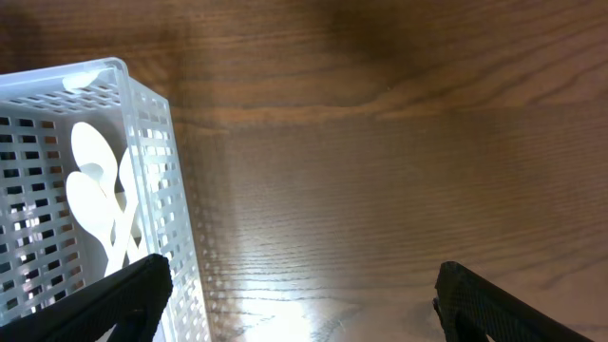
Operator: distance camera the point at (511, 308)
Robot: 0.065 m
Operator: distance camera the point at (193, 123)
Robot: 0.288 m
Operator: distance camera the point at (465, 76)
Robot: 0.284 m
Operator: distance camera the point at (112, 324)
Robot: 0.070 m
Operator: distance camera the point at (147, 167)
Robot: 0.217 m
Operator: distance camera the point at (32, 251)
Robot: 0.243 m
